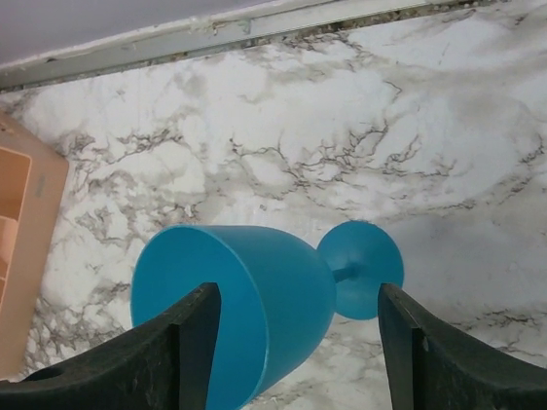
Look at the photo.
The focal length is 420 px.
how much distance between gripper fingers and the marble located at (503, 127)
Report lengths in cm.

19.4

